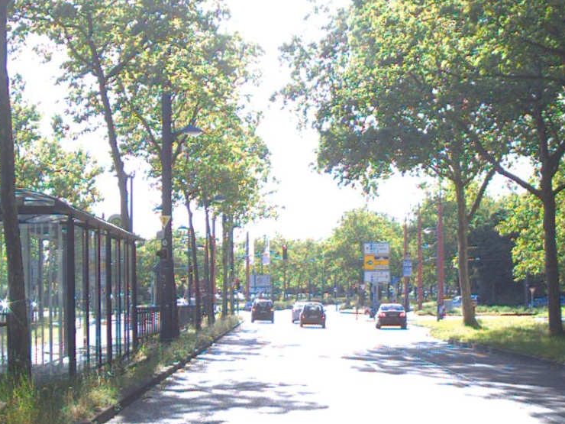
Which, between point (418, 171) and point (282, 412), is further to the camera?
point (418, 171)

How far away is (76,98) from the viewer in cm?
3762

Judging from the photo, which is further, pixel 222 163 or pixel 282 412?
pixel 222 163

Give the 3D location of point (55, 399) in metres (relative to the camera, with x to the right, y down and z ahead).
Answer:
(-2.33, 1.83, 12.53)

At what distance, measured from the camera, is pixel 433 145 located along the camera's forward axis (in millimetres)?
53529

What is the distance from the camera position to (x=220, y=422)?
49.8 ft

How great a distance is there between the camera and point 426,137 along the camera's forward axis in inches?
2107

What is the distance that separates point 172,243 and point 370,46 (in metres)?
8.87

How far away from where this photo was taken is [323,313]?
77230 millimetres

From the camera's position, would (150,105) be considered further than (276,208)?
No

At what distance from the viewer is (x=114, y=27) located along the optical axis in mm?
27771

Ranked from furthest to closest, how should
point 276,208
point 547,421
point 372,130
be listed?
point 276,208 → point 372,130 → point 547,421

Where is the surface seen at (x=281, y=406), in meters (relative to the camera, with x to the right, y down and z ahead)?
(-0.02, 2.67, 17.65)

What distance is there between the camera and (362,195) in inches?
2558

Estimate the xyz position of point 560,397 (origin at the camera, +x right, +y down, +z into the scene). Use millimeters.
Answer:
(4537, 2873, 19932)

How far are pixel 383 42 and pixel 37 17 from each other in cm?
856

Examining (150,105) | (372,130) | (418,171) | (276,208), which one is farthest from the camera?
(276,208)

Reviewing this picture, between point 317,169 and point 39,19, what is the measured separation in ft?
102

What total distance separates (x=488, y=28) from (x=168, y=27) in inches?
340

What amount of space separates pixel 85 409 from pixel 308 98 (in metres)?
47.3

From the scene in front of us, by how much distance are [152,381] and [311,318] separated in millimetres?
56725

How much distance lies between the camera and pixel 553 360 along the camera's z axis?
30.4 metres

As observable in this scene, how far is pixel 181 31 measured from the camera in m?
25.6
